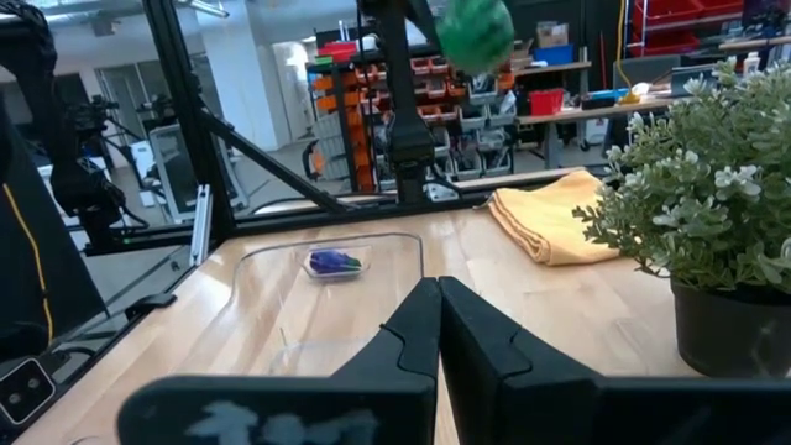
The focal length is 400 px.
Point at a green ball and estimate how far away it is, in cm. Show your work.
Pixel: (476, 25)
Endpoints: (439, 37), (513, 37)
Apparent size = 513 - 439 = 74 px
Actual size ≈ 5.6 cm
Distance from the camera = focal length · actual size / apparent size = 400 · 5.6 / 74 = 30.3 cm
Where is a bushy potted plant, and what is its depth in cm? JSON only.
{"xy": [693, 210], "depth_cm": 22.6}
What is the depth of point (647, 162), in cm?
26.5
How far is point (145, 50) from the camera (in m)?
3.578
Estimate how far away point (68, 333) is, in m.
2.007
